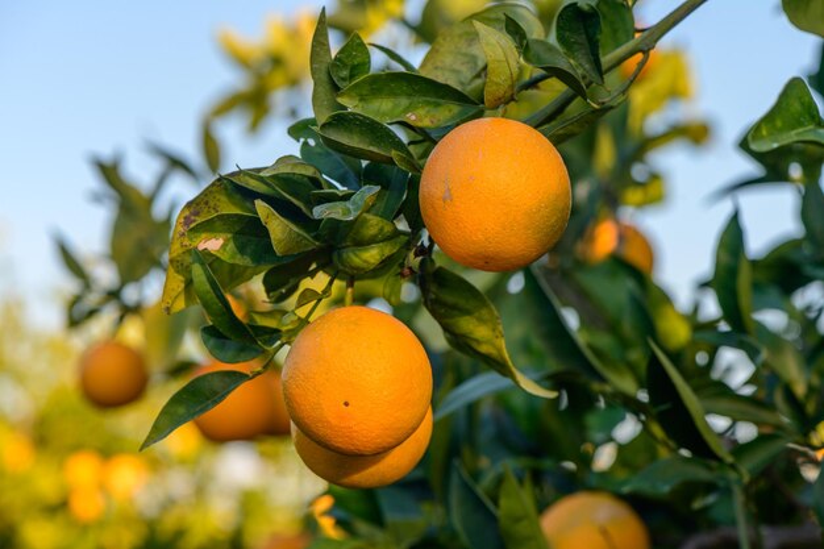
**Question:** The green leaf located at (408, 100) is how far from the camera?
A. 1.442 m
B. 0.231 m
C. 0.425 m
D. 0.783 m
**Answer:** D

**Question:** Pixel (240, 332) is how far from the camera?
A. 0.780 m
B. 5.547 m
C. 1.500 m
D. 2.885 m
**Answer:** A

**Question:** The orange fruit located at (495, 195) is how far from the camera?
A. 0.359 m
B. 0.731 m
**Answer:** B

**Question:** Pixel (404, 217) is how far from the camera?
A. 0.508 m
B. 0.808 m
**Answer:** B

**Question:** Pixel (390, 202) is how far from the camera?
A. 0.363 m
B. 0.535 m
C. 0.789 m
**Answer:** C

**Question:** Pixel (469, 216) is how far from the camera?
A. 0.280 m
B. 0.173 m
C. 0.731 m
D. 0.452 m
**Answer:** C

